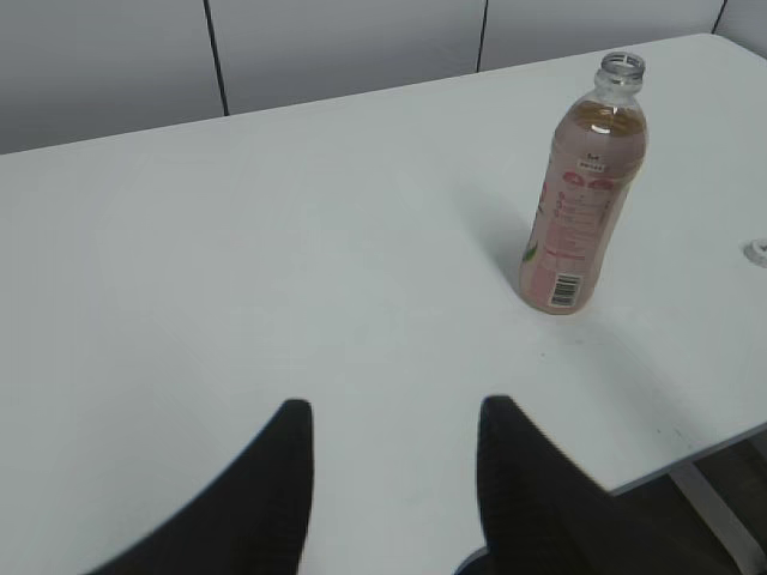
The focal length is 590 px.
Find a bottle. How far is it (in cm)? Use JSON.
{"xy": [601, 137], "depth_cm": 37.6}
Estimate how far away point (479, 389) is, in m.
0.42
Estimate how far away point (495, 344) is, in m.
0.46
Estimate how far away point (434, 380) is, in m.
0.43
